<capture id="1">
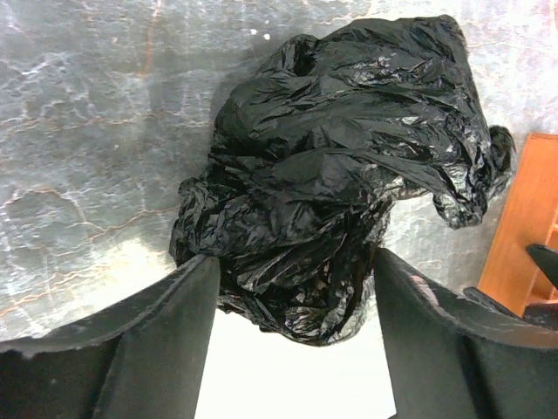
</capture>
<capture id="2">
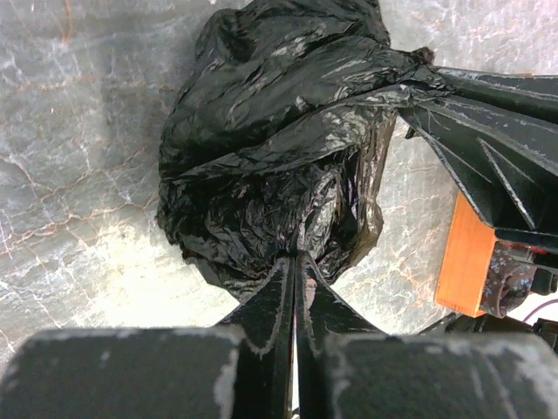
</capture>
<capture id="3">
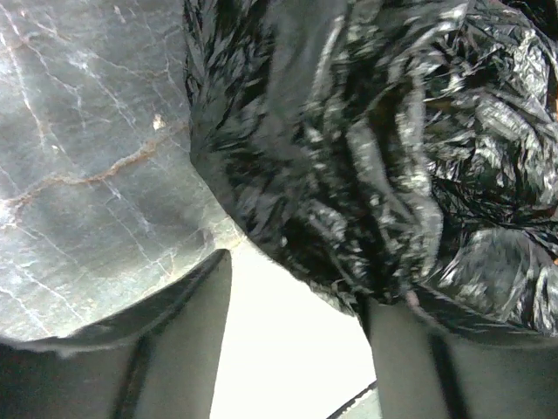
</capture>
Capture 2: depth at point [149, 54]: 18 cm
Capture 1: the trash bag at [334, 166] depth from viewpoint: 13 cm
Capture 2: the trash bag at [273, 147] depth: 14 cm
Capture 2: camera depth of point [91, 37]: 17 cm
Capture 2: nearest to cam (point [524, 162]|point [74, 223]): point [524, 162]
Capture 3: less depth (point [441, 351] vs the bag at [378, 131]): point [441, 351]
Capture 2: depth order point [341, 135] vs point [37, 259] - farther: point [37, 259]
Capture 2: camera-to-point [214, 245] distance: 16 cm
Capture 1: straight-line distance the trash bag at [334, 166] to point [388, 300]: 5 cm
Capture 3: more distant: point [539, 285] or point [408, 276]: point [539, 285]
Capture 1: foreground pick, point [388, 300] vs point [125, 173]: point [388, 300]
